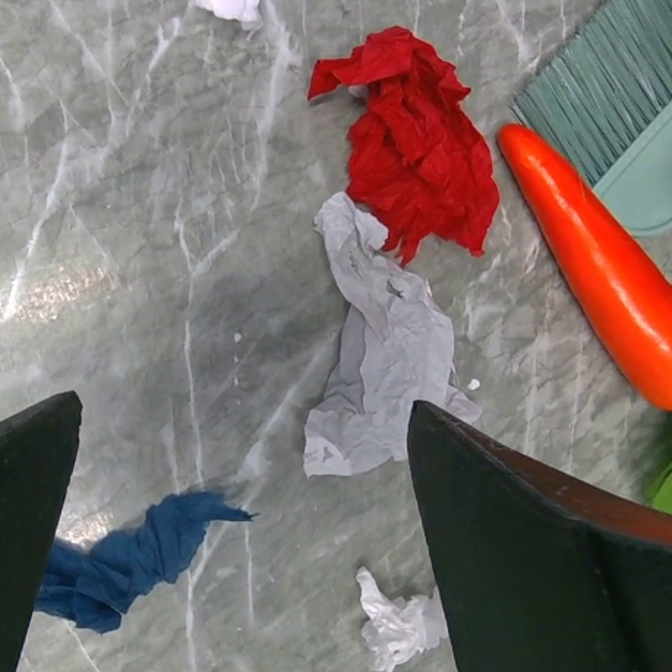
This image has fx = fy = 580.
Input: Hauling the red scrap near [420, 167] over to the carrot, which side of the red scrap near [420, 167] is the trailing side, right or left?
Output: left
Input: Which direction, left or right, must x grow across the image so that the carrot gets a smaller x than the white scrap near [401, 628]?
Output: left
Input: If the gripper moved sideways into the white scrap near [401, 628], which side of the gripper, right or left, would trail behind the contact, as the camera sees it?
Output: left
